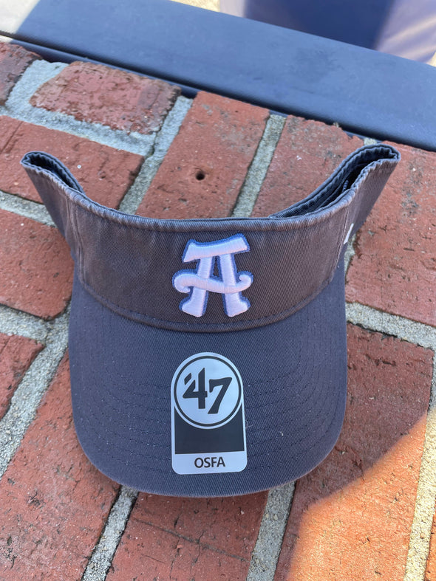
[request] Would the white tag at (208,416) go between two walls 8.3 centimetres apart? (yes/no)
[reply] yes
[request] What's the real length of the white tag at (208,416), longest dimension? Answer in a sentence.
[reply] Physically, the white tag at (208,416) is about 7.1 centimetres in length.
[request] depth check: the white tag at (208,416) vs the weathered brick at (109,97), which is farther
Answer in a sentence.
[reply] Depth comparison of the white tag at (208,416) and the weathered brick at (109,97): the farther is the weathered brick.
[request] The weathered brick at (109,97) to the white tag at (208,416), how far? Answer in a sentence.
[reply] Taking depth into account, the weathered brick at (109,97) and the white tag at (208,416) are 29.8 centimetres apart.
